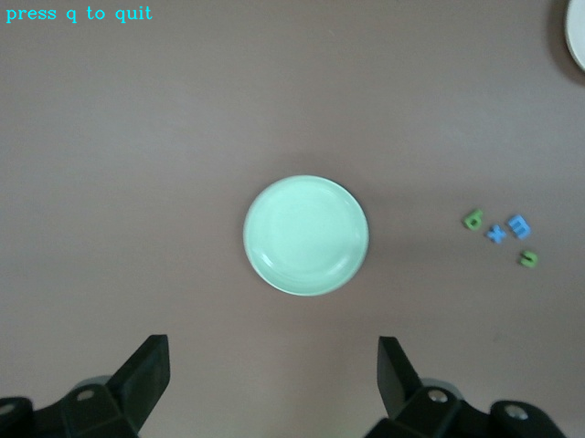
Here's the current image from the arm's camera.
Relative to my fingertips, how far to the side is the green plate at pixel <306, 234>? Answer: 2.8 centimetres to the right
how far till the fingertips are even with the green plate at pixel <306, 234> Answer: 43.5 centimetres
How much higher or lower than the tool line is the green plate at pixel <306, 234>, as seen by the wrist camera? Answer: 0.5 centimetres up
